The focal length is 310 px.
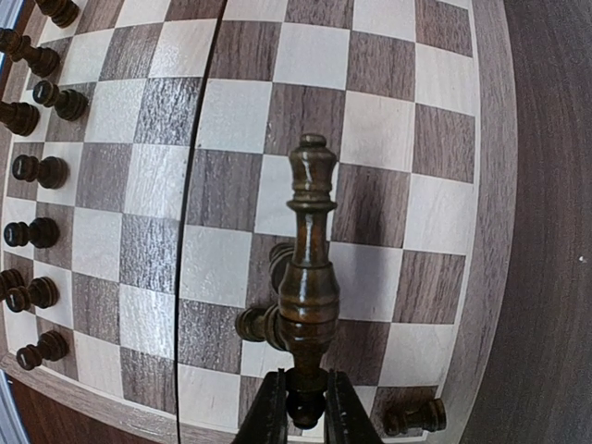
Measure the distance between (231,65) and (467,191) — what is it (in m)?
0.113

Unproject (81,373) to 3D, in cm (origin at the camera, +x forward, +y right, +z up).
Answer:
(12.1, -11.3, -7.9)

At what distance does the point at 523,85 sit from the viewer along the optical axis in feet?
0.472

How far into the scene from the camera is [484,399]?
146 mm

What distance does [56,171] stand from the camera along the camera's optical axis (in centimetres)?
11.4

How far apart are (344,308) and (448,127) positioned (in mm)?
87

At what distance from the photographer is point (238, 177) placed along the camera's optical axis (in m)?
0.119

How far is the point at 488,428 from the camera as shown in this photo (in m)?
0.146

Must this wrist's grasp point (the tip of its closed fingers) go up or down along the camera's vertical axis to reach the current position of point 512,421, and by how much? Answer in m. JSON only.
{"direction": "down", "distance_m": 0.080}

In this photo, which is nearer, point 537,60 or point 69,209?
point 69,209

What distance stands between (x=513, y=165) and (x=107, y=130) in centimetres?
18.6

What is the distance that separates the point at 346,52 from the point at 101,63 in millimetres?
117

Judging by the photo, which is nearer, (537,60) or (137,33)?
(137,33)

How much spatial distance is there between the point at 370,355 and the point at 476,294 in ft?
0.177

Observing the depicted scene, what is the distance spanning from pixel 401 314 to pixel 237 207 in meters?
0.079

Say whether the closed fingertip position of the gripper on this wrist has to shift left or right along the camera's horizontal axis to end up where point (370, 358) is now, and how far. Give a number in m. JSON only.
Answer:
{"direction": "right", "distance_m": 0.028}

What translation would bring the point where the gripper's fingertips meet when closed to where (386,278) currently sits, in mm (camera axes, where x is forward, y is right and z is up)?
(28, 32, 31)

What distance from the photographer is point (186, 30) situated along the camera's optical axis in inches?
4.68

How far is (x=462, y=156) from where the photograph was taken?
0.120m

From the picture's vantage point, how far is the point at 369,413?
121 millimetres

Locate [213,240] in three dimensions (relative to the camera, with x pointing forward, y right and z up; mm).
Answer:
(120, -34, -8)

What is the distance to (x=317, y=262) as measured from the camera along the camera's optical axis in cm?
7.9

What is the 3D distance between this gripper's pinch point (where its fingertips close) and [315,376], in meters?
0.013

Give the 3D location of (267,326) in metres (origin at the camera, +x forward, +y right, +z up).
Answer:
(0.098, -0.011, -0.035)

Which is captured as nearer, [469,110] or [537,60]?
[469,110]
